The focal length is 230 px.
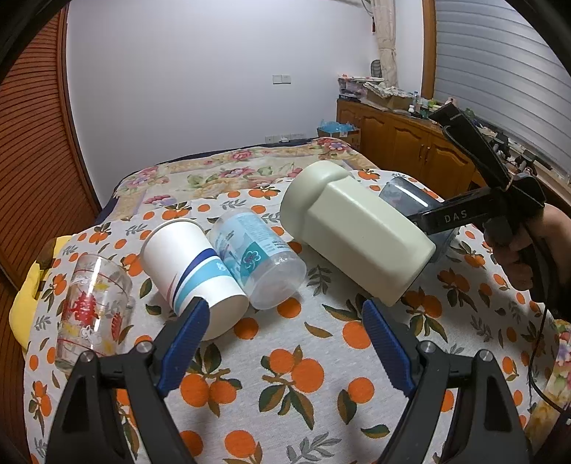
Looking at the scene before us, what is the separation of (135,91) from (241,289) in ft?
6.977

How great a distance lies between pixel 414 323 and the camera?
0.561 feet

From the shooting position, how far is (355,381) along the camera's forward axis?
0.136m

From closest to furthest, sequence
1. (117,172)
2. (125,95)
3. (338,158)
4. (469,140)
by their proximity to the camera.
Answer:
(469,140) → (338,158) → (125,95) → (117,172)

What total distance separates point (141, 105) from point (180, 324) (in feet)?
7.037

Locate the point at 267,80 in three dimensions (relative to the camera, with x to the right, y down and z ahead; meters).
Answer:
(-0.166, -1.382, 1.718)

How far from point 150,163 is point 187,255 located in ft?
7.012

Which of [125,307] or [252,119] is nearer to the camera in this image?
[125,307]

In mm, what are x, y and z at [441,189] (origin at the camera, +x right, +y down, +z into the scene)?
(1021, -286, 1211)

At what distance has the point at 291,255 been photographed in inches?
6.78

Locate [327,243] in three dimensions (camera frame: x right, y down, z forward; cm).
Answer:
(3.7, 1.0, 19.7)

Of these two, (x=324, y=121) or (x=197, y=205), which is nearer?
(x=197, y=205)

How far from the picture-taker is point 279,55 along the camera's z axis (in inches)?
62.44

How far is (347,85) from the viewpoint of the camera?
1.798 metres

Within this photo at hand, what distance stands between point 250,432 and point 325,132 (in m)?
2.015

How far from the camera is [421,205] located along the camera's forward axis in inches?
8.69

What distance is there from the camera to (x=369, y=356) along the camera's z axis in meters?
0.152

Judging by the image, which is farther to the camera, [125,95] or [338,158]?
[125,95]

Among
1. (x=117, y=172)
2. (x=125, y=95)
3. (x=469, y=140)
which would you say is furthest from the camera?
(x=117, y=172)

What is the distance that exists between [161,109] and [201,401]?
6.957 feet

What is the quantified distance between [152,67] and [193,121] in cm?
68.4

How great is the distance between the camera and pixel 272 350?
159mm

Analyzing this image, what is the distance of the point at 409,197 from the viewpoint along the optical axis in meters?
0.231
